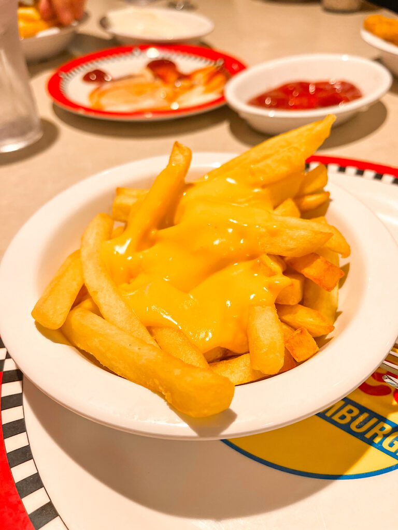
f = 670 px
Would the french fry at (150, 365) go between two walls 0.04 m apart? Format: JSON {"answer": true}
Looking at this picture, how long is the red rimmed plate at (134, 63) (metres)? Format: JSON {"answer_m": 0.168}
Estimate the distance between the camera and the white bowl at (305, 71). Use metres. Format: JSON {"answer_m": 0.535}
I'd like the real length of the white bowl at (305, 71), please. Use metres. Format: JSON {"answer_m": 0.125}
